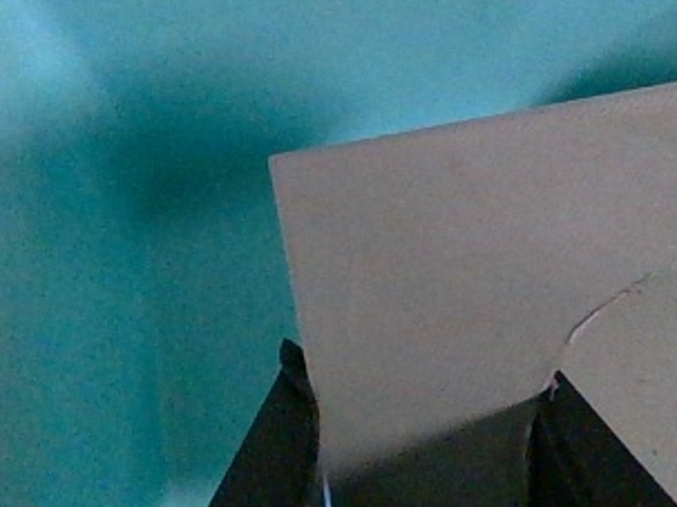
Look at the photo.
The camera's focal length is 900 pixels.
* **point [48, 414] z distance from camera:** 177mm
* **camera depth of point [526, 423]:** 93mm
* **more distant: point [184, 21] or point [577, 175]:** Point [184, 21]
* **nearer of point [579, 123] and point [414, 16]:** Point [579, 123]
